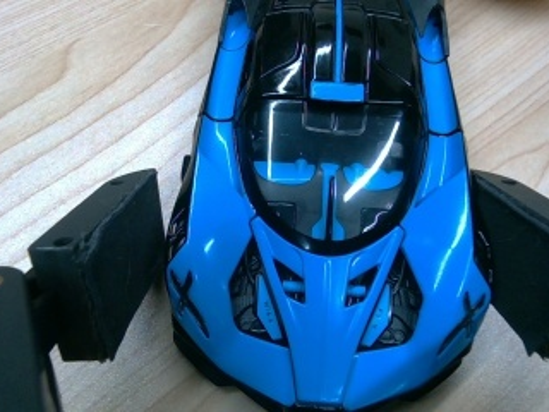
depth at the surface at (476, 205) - 8.1 centimeters.
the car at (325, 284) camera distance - 7.3 centimeters.
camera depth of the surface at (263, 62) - 9.0 centimeters.
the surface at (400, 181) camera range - 8.0 centimeters.
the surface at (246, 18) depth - 9.6 centimeters.
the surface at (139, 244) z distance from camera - 7.8 centimeters.
